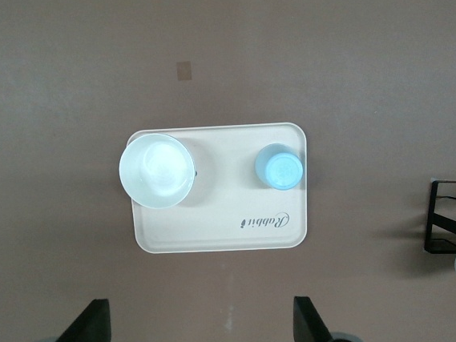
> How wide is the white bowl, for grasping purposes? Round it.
12 cm
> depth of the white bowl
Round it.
53 cm
